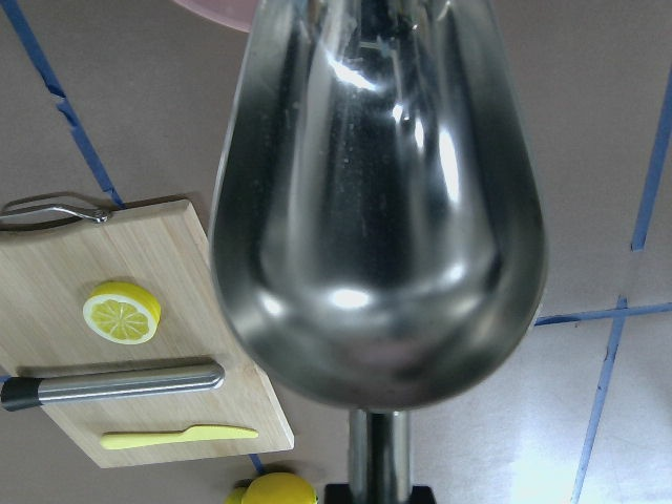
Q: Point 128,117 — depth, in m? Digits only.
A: 0.327
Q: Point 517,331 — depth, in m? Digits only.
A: 0.141
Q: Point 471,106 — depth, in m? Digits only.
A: 0.165
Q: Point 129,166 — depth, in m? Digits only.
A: 0.350
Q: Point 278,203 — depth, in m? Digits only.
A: 0.147
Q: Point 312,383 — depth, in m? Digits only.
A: 0.131
